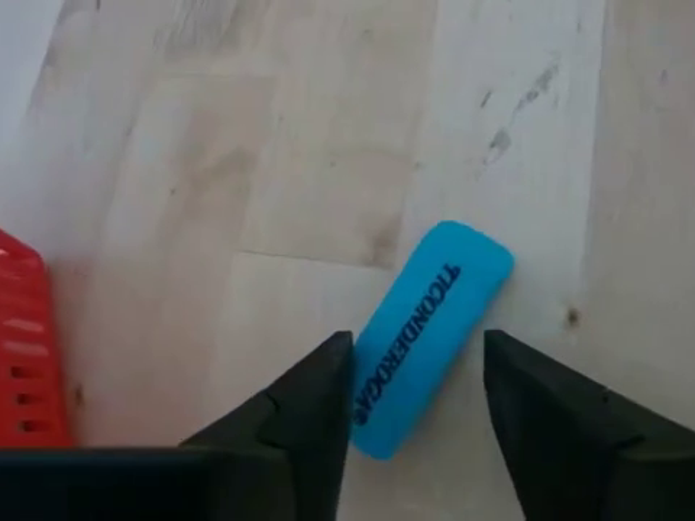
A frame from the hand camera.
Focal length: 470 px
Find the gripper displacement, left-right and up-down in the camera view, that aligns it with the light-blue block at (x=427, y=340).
Right: 0.2 cm / up: 0.5 cm.
